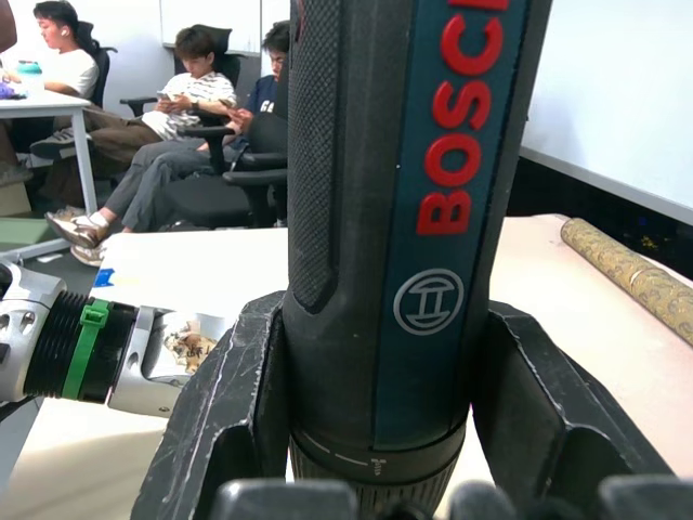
The distance between the lens and the spot at pixel (350, 404) is 7.1 cm.
From the lens, the screwdriver barrel near (402, 218) is about 5.9 cm away.
From the viewpoint of this photo, the spot at pixel (471, 336) is 7.2 cm away.
The distance from the camera to the spot at pixel (302, 267) is 6.7 cm.
In camera coordinates, the spot at pixel (302, 197) has a depth of 6.3 cm.
The actual distance between the screwdriver barrel near (402, 218) and the spot at pixel (302, 267) is close to 1.8 cm.
